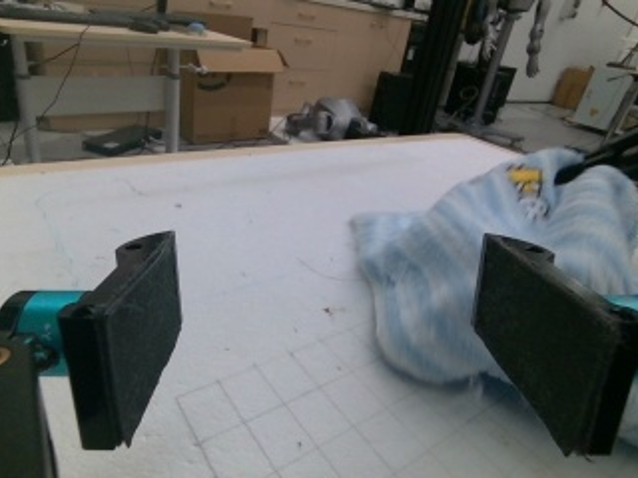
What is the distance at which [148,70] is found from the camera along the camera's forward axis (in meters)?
1.944

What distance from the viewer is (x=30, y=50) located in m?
1.639

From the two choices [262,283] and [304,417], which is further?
[262,283]

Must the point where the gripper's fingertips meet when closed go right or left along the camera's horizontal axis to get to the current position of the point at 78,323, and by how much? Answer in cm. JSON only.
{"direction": "left", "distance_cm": 3.8}

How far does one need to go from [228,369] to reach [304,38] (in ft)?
9.645

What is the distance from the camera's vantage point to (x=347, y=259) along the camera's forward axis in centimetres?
30.5

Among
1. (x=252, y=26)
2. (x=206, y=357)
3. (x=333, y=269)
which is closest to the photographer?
(x=206, y=357)

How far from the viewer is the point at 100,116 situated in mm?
2207

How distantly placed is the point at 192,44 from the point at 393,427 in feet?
5.173

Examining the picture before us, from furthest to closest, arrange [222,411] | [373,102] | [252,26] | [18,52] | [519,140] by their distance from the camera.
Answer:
[519,140] > [373,102] > [252,26] > [18,52] > [222,411]

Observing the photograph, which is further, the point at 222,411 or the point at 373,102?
the point at 373,102

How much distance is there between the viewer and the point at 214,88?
90.01 inches

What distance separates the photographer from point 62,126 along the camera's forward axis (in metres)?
2.157

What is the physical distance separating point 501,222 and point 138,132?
230.5 cm

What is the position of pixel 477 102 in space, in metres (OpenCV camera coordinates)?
(1.268, -1.100, 3.582)

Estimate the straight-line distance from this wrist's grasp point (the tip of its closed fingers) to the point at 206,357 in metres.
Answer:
0.113

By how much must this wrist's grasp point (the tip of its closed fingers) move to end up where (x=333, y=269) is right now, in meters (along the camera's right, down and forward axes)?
(0.009, 0.013, 0.175)

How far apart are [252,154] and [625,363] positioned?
0.429 meters

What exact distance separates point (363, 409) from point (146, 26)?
160.6 cm

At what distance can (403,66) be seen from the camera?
3.389 m

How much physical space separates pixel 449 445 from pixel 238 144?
7.988 feet

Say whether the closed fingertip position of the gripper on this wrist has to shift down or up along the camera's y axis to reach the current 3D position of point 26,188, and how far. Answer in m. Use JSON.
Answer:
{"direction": "up", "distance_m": 0.046}

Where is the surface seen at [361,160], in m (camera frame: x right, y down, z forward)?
(0.049, -0.091, 0.508)

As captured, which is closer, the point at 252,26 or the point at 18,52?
the point at 18,52

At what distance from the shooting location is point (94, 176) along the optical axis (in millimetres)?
352

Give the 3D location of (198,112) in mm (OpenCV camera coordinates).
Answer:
(-655, -686, 2300)

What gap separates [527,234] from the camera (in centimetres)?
25.2
